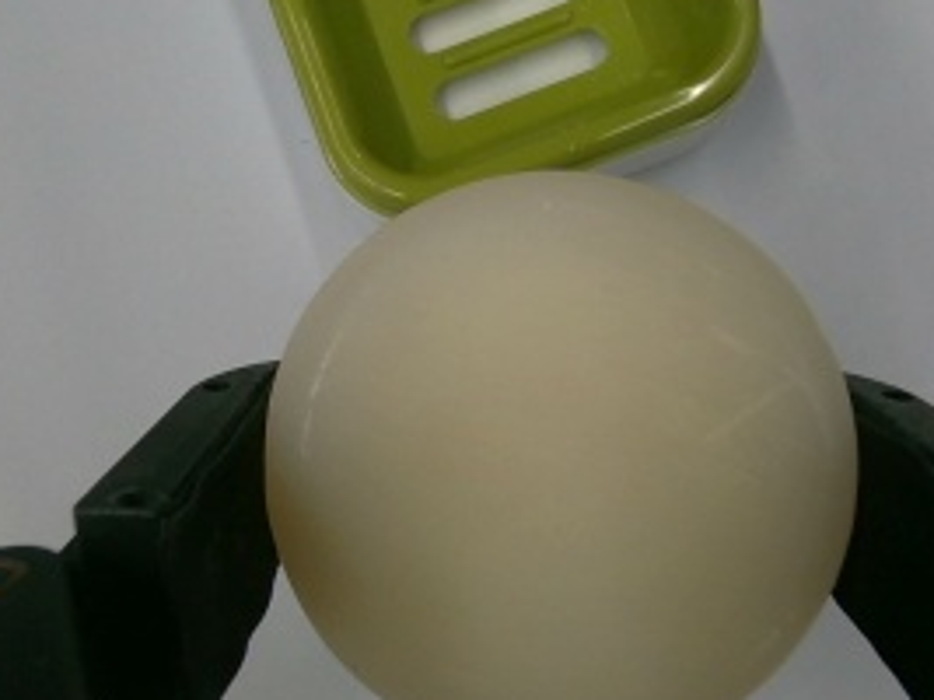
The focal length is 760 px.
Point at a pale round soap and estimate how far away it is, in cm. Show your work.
Pixel: (564, 425)
Opposite edges: (267, 465), (855, 465)
Apparent size = 855 - 267 = 588 px
Real size ~ 6.2 cm
Distance from the camera = focal length * real size / apparent size = 760 * 6.2 / 588 = 8.0 cm
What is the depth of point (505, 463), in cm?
7.4
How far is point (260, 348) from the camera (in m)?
0.188
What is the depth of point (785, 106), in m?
0.185
